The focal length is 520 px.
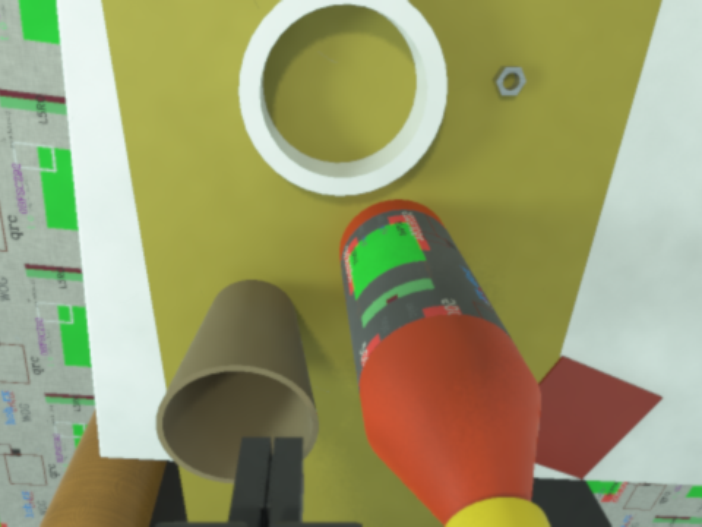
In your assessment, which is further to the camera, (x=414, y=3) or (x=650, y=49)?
(x=650, y=49)

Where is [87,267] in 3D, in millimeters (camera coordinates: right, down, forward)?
(-149, 2, 291)

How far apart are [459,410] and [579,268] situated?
0.641 ft

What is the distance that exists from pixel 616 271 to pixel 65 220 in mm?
1018

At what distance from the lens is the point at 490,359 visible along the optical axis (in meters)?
0.172

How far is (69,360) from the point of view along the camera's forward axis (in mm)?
1185

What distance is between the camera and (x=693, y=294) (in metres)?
0.338

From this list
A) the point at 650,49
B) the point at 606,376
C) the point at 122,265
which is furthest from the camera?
the point at 606,376

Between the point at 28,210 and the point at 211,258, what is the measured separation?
0.909 metres

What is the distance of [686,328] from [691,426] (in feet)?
0.315

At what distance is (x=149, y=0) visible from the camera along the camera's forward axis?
0.232 metres

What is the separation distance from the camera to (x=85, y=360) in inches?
46.79

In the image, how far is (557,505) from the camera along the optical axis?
0.674 metres

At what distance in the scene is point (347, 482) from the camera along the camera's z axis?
39.3 centimetres

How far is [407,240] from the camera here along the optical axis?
0.242 metres

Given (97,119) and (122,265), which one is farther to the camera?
(122,265)

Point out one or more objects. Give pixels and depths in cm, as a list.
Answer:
- bottle [439, 371]: 16.8 cm
- tile [585, 416]: 37.8 cm
- cup [237, 398]: 29.0 cm
- nut [515, 84]: 26.1 cm

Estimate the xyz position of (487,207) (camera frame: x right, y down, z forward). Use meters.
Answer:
(0.076, -0.031, 0.295)
